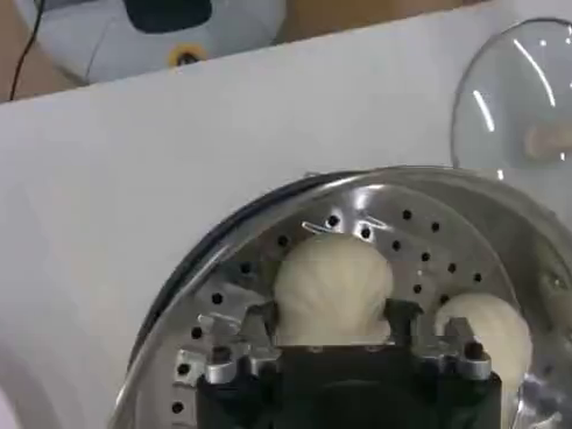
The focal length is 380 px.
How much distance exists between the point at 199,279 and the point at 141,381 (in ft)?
0.21

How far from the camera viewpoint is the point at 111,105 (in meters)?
0.35

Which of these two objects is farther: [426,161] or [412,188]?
[426,161]

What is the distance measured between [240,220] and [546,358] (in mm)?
242

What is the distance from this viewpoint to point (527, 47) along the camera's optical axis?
17.67 inches

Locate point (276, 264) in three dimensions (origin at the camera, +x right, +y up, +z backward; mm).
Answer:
(-5, -30, -235)

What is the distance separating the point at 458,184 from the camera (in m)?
0.19

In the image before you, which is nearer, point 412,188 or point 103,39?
point 412,188

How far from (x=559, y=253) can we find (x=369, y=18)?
1.10m

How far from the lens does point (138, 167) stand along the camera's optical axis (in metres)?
0.36

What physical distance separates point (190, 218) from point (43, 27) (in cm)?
68.8

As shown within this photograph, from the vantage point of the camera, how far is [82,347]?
353 mm

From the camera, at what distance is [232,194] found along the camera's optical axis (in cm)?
37.9

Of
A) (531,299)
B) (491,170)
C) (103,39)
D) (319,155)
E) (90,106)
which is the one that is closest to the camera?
(531,299)

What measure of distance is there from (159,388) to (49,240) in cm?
19.7

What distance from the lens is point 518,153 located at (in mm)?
447

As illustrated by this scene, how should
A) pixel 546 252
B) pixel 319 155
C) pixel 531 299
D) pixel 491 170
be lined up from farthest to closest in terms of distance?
pixel 491 170
pixel 319 155
pixel 531 299
pixel 546 252

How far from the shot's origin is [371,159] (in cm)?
41.1

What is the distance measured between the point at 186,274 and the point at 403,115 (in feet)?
1.02

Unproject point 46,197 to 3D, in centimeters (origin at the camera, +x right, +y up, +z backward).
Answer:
(-20.8, 1.5, -34.5)

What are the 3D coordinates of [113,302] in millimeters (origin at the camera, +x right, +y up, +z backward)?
(-157, -80, -358)

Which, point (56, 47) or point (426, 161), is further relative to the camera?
point (56, 47)

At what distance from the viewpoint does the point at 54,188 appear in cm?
34.6
